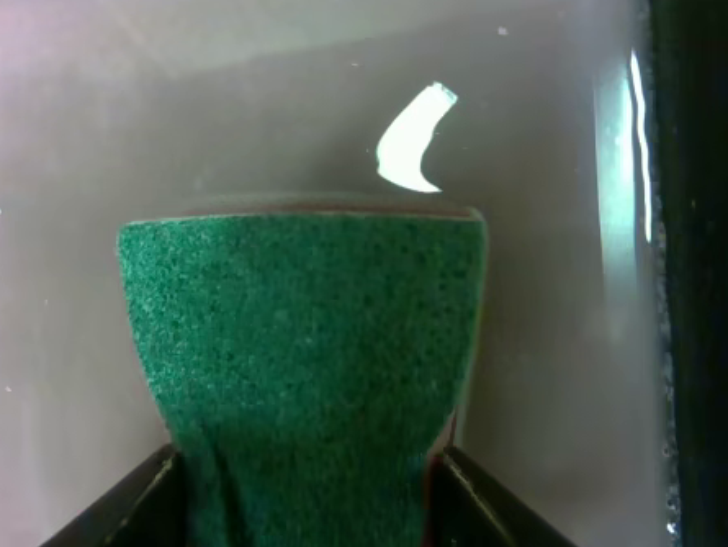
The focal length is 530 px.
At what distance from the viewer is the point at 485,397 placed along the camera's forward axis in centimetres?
10.5

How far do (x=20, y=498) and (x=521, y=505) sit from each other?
102 mm

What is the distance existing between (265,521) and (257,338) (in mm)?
30

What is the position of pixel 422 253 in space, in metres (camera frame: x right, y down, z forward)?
(0.009, -0.003, 0.084)

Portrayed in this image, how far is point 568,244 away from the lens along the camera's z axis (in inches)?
4.04

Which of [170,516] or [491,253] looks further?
[491,253]

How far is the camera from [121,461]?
10.5 centimetres

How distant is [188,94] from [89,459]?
0.255 feet

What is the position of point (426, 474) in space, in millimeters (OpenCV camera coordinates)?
(10, 32, 87)

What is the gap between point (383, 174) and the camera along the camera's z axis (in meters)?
0.10

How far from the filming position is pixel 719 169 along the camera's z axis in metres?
0.09

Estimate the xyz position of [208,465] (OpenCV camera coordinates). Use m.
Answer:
(-0.025, 0.031, 0.084)

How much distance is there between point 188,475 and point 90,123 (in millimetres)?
70

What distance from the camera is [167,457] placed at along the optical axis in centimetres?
8.3

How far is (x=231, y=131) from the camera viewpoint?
0.10 metres

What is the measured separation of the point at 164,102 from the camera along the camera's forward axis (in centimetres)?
10.0

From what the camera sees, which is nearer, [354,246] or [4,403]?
[354,246]

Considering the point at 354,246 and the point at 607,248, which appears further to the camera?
the point at 607,248

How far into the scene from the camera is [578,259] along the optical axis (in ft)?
0.34

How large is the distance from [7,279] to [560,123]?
11.3 cm

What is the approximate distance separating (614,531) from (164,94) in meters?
0.12
